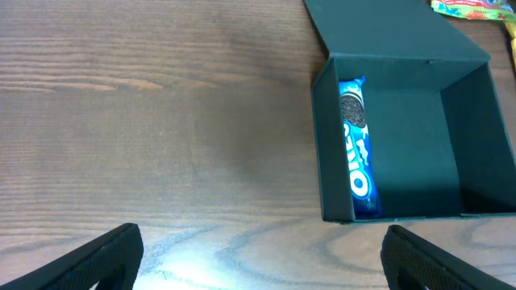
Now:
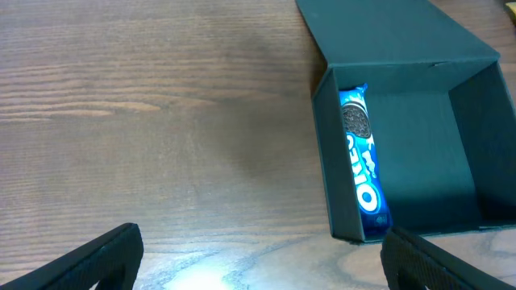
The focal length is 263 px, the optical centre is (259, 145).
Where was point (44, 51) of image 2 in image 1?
[50, 23]
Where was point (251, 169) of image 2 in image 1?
[249, 151]
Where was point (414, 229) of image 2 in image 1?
[402, 214]
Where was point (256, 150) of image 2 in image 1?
[255, 133]
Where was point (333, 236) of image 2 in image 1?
[324, 220]
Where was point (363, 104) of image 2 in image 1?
[360, 95]
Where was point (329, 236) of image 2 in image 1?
[320, 219]
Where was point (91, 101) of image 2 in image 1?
[95, 76]
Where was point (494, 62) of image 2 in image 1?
[485, 63]
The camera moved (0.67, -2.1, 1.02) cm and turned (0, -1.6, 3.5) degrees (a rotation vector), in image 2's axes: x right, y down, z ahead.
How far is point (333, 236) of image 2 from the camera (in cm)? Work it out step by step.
In image 1: (324, 220)
Lens distortion: small
Without the rotation = (324, 220) rotated by (0, 1.6, -3.5) degrees = (336, 216)
Disparity in y = 216 - 236 = -20 px
Pixels from centre = 216 - 145 = 71 px
Depth = (focal length · move down - pixels from centre · move ahead) / disparity = (263 · (-2.1) - 71 · 1.02) / (-20) = (-552.3 - 72.42) / (-20) = -624.72 / (-20) = 31.2 cm
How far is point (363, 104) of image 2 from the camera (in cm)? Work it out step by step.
In image 1: (360, 95)
Lens distortion: small
Without the rotation = (360, 95) rotated by (0, 1.6, -3.5) degrees = (365, 88)
Disparity in y = 88 - 104 = -16 px
Pixels from centre = 88 - 145 = -57 px
Depth = (focal length · move down - pixels from centre · move ahead) / disparity = (263 · (-2.1) - (-57) · 1.02) / (-16) = (-552.3 - (-58.14)) / (-16) = -494.16 / (-16) = 30.9 cm
